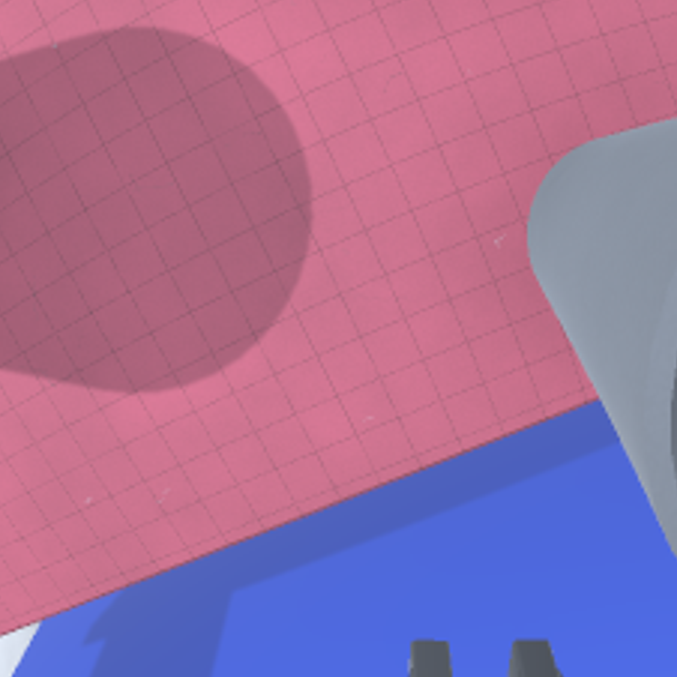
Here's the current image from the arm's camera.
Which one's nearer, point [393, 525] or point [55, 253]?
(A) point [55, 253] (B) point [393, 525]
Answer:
A
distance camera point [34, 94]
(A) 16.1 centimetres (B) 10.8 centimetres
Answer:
A
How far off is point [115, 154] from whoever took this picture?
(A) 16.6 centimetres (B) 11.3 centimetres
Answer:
A
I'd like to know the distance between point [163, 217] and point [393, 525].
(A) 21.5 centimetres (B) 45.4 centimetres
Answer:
B
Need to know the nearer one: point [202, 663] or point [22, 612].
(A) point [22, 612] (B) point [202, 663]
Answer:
A
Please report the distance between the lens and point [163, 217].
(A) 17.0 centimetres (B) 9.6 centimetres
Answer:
A
